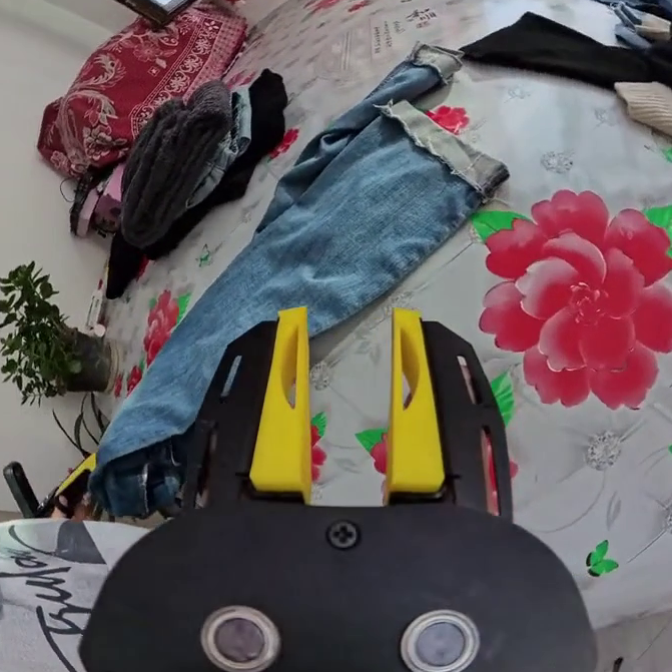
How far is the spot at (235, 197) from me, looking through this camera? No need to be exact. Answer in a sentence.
The depth is 72 cm.
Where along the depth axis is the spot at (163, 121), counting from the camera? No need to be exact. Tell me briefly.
About 54 cm.
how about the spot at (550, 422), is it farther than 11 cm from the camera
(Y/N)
Y
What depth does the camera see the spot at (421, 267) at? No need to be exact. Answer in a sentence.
It's 39 cm away.
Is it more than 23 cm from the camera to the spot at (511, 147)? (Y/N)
Y
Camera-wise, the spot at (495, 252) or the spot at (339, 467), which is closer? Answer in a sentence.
The spot at (495, 252) is nearer.
